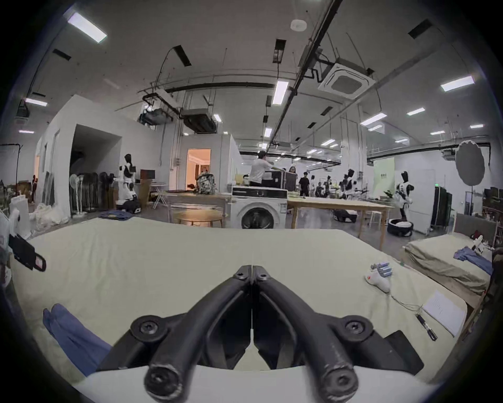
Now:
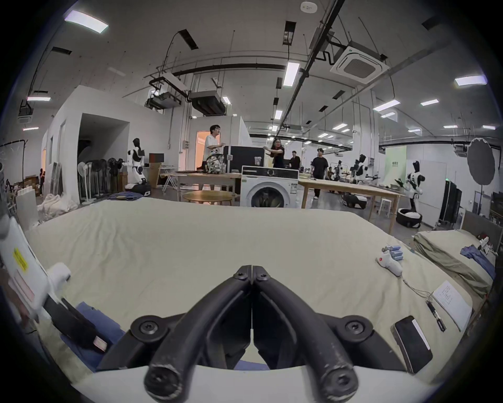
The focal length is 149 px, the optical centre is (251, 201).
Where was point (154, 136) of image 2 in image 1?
[146, 152]
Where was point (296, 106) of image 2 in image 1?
[286, 123]
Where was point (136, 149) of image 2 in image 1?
[127, 165]
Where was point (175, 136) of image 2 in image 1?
[166, 153]
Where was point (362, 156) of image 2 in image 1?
[351, 170]
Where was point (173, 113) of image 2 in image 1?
[164, 130]
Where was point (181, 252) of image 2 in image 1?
[174, 277]
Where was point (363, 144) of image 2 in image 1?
[352, 158]
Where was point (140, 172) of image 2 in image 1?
[131, 189]
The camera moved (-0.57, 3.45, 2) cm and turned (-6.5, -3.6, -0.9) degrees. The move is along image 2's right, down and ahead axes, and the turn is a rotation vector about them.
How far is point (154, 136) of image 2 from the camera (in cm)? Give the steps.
Same point in image 1: (146, 152)
Lens distortion: too large to triangulate
Depth by eye ≈ 476.7 cm
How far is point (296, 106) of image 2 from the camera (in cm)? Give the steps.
Same point in image 1: (286, 123)
Lens distortion: too large to triangulate
Depth by eye ≈ 764.0 cm
